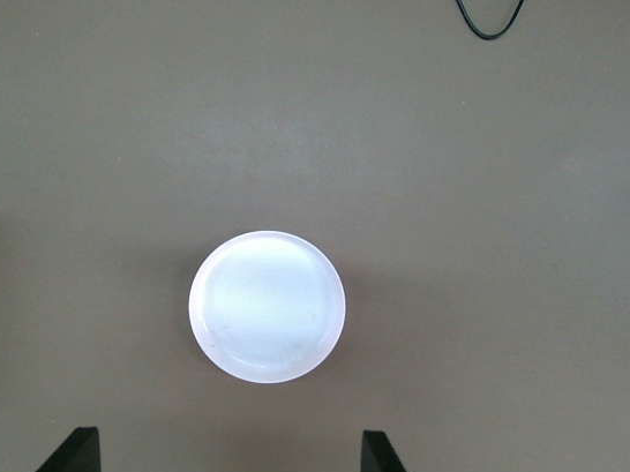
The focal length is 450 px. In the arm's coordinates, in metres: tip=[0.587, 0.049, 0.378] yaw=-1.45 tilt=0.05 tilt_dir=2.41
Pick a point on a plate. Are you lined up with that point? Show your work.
Plate: pixel (267, 297)
Spot straight below the gripper: (262, 282)
Error right in the picture ≈ 0.006 m
Error up in the picture ≈ -0.018 m
Picture right, in the arm's axes = (cos(yaw), sin(yaw)) = (cos(-1.45), sin(-1.45)) = (0.121, -0.993)
Picture up, in the arm's axes = (-sin(yaw), cos(yaw)) = (0.993, 0.121)
Move = error right · picture right + error up · picture up = 0.006 · (0.121, -0.993) + (-0.018) · (0.993, 0.121) = (-0.017, -0.008) m
Target = tip + move = (0.587, 0.049) + (-0.017, -0.008) = (0.570, 0.041) m
Length of the move = √((-0.017)² + (-0.008)²) = 0.019 m
Lined up (within 0.02 m)? 0.019 < 0.02, so yes
